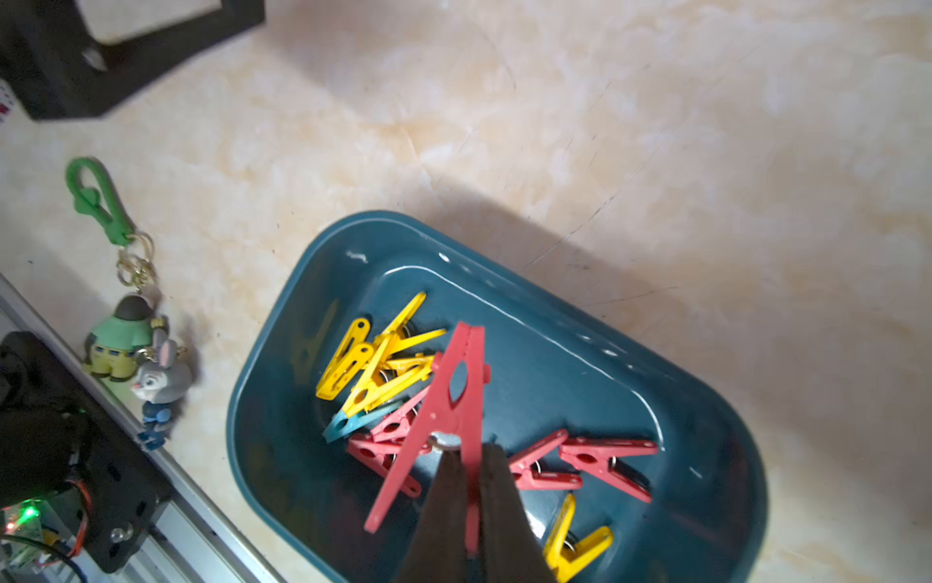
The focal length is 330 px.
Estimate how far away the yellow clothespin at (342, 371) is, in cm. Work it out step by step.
Actual size: about 5.8 cm
Opposite edges: (327, 400), (369, 324)
Size in pixels = sqrt((369 - 327)^2 + (400 - 324)^2) = 87 px
Distance = focal length * actual size / size in pixels = 330 * 5.8 / 87 = 22.0 cm
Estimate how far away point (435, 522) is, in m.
0.07
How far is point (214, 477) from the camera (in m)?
0.24
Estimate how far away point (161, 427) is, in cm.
24.5
